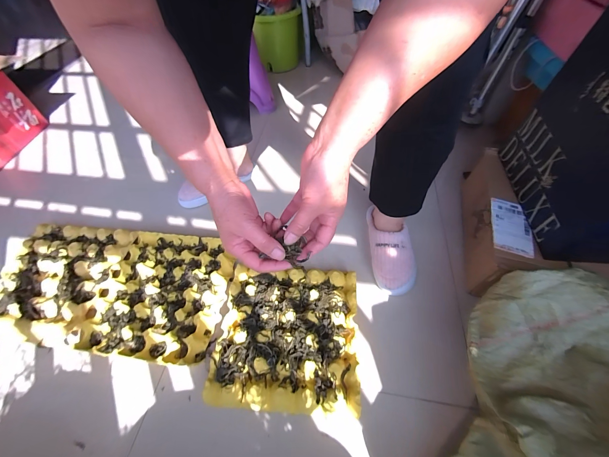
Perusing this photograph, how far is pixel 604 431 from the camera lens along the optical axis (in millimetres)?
301

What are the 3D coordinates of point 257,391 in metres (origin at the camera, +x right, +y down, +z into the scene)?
(-0.083, 0.288, 0.456)

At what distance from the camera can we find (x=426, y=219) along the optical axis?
0.734 metres

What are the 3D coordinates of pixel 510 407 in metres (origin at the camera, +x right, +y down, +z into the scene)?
(0.271, 0.235, 0.340)

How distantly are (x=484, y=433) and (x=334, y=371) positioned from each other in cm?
22.9

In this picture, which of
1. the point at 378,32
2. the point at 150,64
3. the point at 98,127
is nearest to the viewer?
the point at 378,32

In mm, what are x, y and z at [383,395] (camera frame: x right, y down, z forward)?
(149, 313, 484)

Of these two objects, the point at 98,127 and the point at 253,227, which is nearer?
the point at 253,227

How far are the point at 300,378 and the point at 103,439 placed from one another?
37.2cm

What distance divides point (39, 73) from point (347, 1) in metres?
1.545

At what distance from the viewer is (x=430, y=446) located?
17.21 inches

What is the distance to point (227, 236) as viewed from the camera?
314 mm

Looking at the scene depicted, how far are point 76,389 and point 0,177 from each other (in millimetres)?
854

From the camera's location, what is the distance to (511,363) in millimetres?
387

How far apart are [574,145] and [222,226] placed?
579 mm

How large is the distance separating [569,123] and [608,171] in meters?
0.122

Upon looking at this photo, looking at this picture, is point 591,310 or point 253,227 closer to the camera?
point 253,227

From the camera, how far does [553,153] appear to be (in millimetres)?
476

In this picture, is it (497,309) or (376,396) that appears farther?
(376,396)

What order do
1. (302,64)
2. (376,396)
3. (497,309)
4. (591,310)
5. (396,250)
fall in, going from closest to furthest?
(591,310)
(497,309)
(376,396)
(396,250)
(302,64)

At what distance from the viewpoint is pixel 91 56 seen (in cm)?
26.3

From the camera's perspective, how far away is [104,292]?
59.8 cm

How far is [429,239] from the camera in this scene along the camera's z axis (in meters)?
0.702
